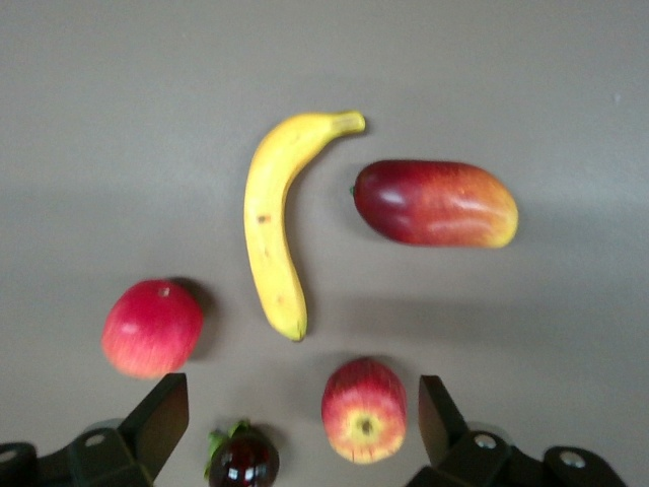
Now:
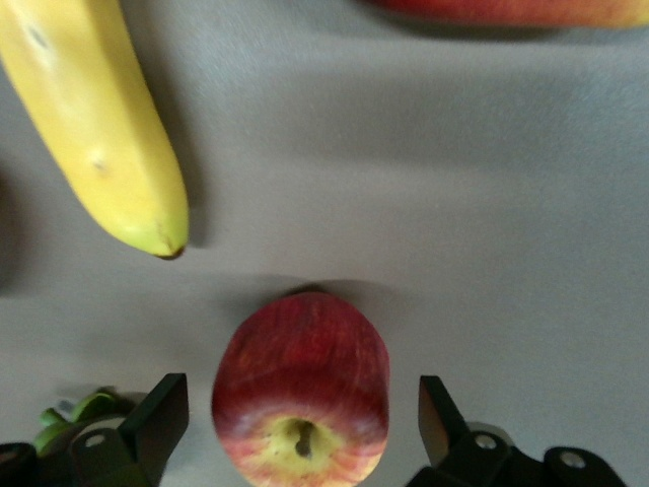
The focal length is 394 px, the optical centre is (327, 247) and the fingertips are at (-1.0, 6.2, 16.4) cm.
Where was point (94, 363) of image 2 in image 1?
[240, 403]
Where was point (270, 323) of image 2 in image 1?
[347, 371]
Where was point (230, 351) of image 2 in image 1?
[329, 386]
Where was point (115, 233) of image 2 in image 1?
[278, 329]
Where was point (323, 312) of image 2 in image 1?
[373, 366]
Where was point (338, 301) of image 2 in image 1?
[378, 364]
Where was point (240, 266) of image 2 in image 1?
[329, 346]
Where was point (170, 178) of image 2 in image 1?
[303, 303]
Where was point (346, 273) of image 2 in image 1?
[380, 351]
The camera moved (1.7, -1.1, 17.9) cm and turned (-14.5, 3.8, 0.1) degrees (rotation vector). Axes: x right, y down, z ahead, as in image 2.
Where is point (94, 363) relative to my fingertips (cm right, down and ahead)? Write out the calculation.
In image 1: (240, 403)
Lens distortion: small
Without the rotation = (240, 403) rotated by (14.5, -3.8, -0.1) degrees = (219, 298)
Shift in x = 219 - 94 = 125 px
Pixels from centre = 219 - 327 = -108 px
Depth = (focal length * move right - pixels from centre * move ahead) / shift = (394 * 1.7 - (-108) * 17.9) / 125 = (669.8 - (-1933.2)) / 125 = 2603 / 125 = 20.8 cm
Right of the camera = (x - centre x) * depth / focal length = (94 - 327) * 20.8 / 394 = -12.3 cm
Down from the camera = (y - centre y) * depth / focal length = (363 - 247) * 20.8 / 394 = 6.1 cm
Offset = (right, down, depth) - fingertips = (-12.3, 6.1, 20.8) - (-1.0, 6.2, 16.4) = (-11.3, -0.1, 4.4) cm
Would closing now pinch that exact spot? no
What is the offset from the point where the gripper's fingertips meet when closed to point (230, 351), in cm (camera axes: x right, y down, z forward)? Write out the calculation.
In image 1: (329, 386)
Lens distortion: small
Without the rotation = (329, 386) rotated by (14.5, -3.8, -0.1) degrees = (303, 281)
Shift in x = 303 - 230 = 73 px
Pixels from centre = 303 - 327 = -24 px
Depth = (focal length * move right - pixels from centre * move ahead) / shift = (394 * 1.7 - (-24) * 17.9) / 73 = (669.8 - (-429.6)) / 73 = 1099.4 / 73 = 15.1 cm
Right of the camera = (x - centre x) * depth / focal length = (230 - 327) * 15.1 / 394 = -3.7 cm
Down from the camera = (y - centre y) * depth / focal length = (351 - 247) * 15.1 / 394 = 4.0 cm
Offset = (right, down, depth) - fingertips = (-3.7, 4.0, 15.1) - (-1.0, 6.2, 16.4) = (-2.7, -2.2, -1.3) cm
Would closing now pinch that exact spot? no
